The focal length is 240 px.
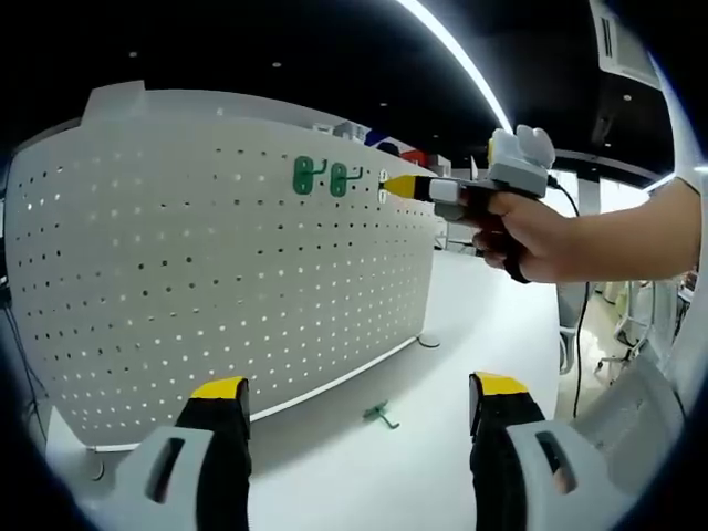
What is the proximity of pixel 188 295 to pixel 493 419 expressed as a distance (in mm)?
251

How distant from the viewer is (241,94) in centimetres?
196.0

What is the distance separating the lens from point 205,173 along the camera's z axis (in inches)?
6.81

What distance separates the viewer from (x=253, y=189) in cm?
21.3

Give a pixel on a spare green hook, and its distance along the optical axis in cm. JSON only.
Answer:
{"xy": [378, 415], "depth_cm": 29.4}

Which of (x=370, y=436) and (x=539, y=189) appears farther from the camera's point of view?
(x=370, y=436)

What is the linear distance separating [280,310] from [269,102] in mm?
3077

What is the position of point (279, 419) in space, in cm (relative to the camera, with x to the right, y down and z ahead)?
(-10.9, 21.1, 26.9)

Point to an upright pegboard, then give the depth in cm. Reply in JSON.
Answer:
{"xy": [198, 288], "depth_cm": 19.3}

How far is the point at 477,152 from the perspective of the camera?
4.275 meters

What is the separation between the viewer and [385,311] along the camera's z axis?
0.412 metres

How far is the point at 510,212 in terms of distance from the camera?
17.7cm

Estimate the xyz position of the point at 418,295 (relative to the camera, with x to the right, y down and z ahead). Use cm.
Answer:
(13.2, 5.5, 48.5)

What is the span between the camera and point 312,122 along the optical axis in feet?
8.965

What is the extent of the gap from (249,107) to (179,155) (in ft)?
9.462

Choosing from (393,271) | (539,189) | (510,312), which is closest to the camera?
(539,189)

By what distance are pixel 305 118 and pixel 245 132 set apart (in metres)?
3.164

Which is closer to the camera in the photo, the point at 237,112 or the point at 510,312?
the point at 510,312

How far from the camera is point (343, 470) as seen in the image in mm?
198
